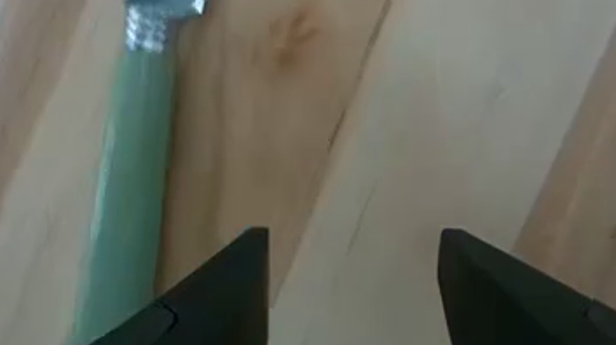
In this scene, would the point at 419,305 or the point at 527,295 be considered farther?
the point at 419,305

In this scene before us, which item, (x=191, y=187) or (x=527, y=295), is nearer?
(x=527, y=295)

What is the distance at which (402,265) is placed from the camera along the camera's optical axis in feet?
0.427

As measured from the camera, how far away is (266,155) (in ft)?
0.426

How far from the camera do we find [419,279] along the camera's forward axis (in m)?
0.130

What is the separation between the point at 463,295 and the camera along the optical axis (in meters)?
0.092

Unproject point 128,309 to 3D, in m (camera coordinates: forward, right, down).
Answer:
(0.132, -0.042, 0.032)

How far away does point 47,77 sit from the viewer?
0.133 metres

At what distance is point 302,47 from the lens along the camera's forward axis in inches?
4.95

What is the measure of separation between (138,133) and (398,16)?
64 millimetres

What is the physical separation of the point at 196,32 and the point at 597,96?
89mm

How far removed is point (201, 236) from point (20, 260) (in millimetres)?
47

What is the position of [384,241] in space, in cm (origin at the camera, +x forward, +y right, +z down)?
(13.0, 1.7, 1.6)

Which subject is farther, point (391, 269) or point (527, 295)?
point (391, 269)

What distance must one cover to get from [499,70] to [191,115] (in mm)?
70

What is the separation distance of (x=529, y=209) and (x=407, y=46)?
45 millimetres

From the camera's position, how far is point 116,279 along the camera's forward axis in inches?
5.15

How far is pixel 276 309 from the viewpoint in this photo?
134mm

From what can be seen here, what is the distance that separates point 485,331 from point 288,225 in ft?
0.187

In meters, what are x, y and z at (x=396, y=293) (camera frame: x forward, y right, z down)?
(0.131, 0.020, 0.028)

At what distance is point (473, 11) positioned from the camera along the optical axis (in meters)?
0.121
